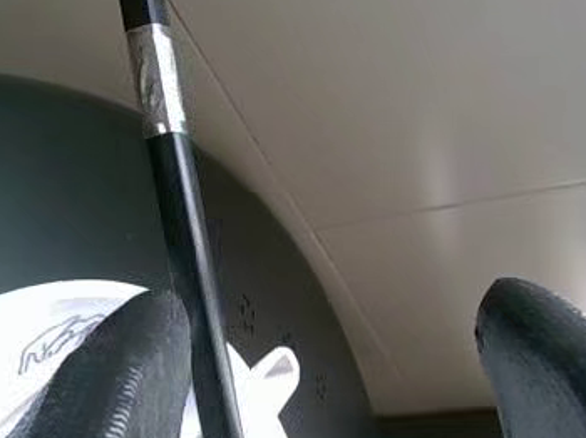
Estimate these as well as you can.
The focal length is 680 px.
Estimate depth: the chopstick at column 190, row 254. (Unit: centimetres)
13.5 centimetres
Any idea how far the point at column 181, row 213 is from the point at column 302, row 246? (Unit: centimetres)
28.7 centimetres
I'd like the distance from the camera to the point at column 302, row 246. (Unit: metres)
0.421 metres
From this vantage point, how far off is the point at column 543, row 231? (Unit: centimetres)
40.8 centimetres
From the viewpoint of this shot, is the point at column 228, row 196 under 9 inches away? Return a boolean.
false
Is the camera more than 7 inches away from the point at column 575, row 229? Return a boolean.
true
